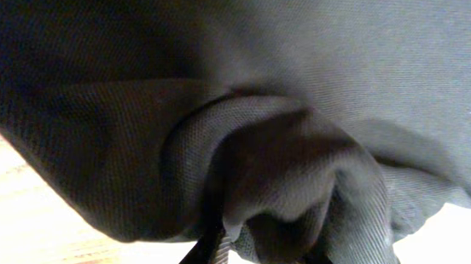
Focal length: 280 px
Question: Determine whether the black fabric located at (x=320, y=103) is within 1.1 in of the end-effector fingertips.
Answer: no

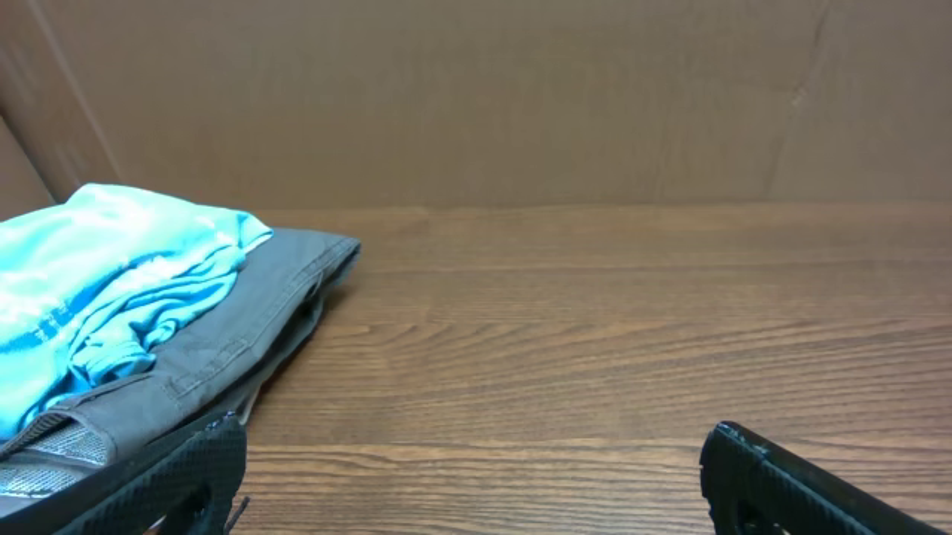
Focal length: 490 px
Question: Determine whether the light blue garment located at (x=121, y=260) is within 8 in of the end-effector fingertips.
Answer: no

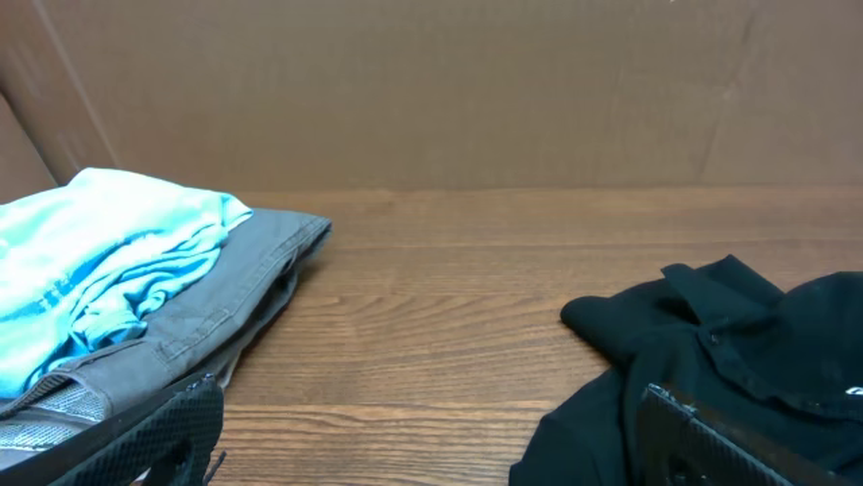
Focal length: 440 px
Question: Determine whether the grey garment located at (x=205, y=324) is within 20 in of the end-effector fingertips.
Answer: yes

